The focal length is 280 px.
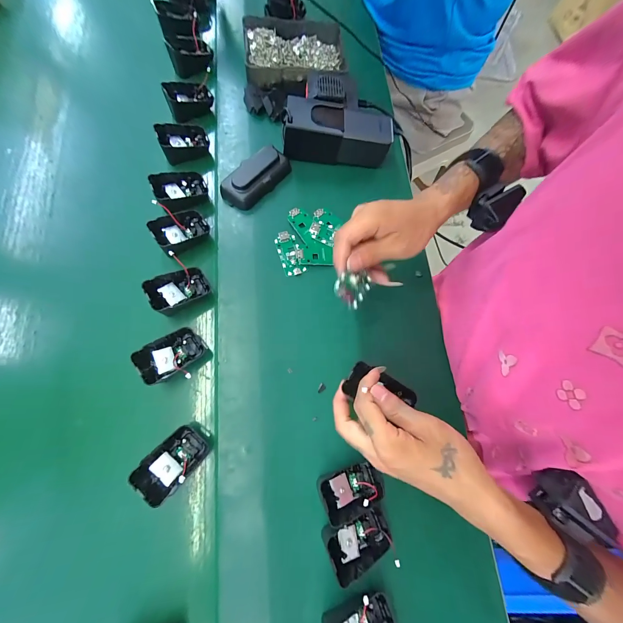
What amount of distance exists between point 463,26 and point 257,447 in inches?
31.70

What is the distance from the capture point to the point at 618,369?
6.93 inches

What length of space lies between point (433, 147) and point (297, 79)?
0.453m

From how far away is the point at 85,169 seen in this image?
17.65 inches

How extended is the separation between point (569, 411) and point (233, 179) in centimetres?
42.5

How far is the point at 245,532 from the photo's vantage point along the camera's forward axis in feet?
0.962

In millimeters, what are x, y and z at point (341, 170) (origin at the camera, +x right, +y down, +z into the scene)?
(48, -223, 441)

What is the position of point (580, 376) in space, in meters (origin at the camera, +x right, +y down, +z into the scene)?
(0.191, 0.046, 0.198)

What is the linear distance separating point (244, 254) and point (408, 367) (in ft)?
0.855

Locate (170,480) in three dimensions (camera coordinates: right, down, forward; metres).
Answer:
(-0.146, 0.174, 0.288)

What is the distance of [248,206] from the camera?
392 millimetres

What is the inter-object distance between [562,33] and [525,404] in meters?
2.565

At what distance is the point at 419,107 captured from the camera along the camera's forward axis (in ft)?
2.014

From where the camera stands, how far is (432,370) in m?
0.342

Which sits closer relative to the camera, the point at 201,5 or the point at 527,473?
the point at 527,473

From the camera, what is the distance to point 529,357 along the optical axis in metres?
0.235

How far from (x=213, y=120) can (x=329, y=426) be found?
0.501 metres

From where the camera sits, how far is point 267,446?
31.6 cm

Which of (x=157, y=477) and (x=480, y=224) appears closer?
(x=157, y=477)

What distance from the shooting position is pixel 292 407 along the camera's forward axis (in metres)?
0.330

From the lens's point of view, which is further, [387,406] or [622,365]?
[387,406]

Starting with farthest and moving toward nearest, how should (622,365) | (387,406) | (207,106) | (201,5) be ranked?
(201,5) > (207,106) > (387,406) > (622,365)

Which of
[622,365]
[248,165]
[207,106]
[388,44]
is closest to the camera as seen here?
[622,365]
